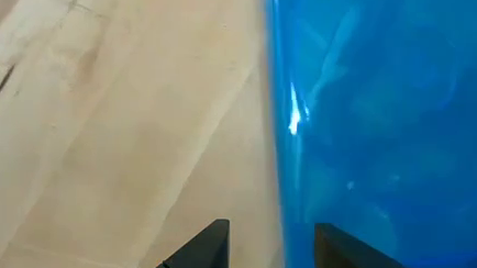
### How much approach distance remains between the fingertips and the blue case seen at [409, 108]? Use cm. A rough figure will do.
6 cm

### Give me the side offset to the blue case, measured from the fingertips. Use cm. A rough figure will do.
6 cm to the right

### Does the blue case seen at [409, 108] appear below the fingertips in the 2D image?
no

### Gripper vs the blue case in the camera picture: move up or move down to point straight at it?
up

